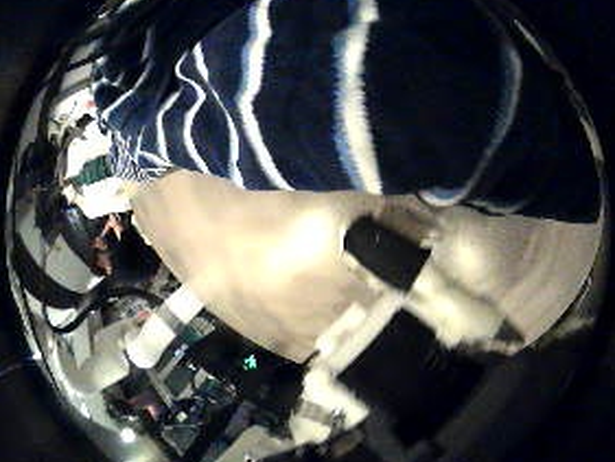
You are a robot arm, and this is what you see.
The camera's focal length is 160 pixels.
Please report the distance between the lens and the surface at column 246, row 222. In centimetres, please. 12.0 centimetres
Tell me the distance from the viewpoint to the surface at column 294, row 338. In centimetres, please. 20.6 centimetres
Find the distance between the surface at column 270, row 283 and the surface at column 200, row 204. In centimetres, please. 10.0 centimetres
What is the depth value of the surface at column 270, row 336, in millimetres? 241 millimetres
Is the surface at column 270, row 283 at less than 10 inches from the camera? yep
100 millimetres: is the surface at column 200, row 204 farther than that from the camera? yep
